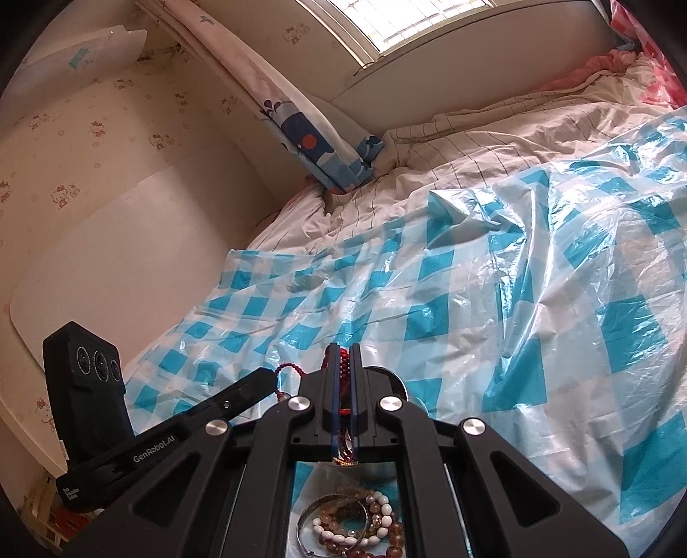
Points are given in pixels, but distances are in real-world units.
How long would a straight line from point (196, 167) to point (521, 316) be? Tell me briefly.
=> 1.266 m or so.
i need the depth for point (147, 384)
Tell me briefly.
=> 0.411 m.
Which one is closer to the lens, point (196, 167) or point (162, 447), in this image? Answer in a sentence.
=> Point (162, 447) sits closer.
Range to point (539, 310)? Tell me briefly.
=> 0.186 m or so.
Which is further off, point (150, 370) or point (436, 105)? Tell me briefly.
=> Looks like point (436, 105).
